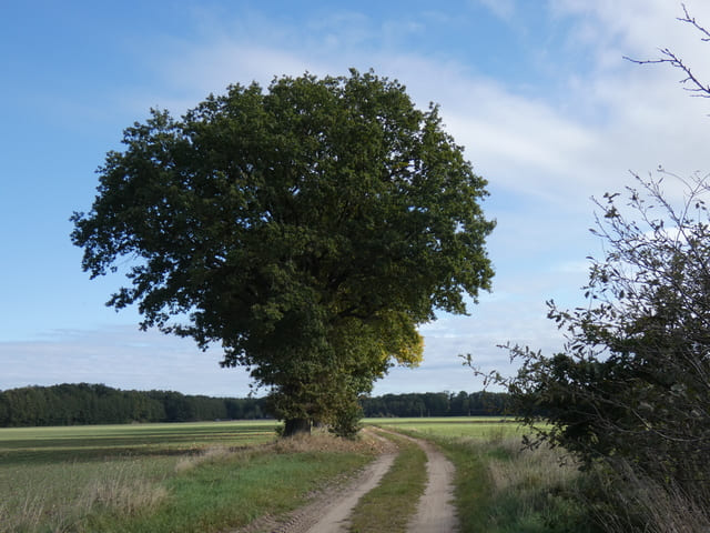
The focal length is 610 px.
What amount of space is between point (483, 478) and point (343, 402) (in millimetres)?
15548

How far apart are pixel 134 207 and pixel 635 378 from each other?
879 inches

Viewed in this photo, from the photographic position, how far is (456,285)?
2694 cm

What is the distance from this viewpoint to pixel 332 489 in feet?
52.7

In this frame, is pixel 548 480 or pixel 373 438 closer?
pixel 548 480

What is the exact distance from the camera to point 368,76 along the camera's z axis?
27.7m

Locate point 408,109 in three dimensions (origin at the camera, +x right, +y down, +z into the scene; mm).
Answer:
(2395, -6988, 27375)

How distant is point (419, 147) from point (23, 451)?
30.3m

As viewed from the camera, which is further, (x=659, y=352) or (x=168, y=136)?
(x=168, y=136)

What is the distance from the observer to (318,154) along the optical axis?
83.1 ft

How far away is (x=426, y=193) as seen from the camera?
82.7 ft

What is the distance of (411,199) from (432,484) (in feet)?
39.2

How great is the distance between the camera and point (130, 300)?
26906mm

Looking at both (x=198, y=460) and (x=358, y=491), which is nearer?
(x=358, y=491)

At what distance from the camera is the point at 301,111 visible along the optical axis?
26.2 m

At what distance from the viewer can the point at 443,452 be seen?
2861cm

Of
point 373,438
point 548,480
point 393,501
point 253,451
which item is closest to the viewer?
point 548,480

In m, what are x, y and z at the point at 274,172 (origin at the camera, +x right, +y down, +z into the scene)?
(-3.28, -3.83, 25.11)

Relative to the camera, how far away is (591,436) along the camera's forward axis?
28.1 ft

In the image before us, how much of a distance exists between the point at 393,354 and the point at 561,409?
3496cm

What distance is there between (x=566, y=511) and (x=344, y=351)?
19912mm

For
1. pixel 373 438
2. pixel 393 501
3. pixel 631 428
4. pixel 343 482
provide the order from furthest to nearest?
pixel 373 438
pixel 343 482
pixel 393 501
pixel 631 428

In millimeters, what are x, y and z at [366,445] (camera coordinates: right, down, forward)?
(584, 8982, 30828)
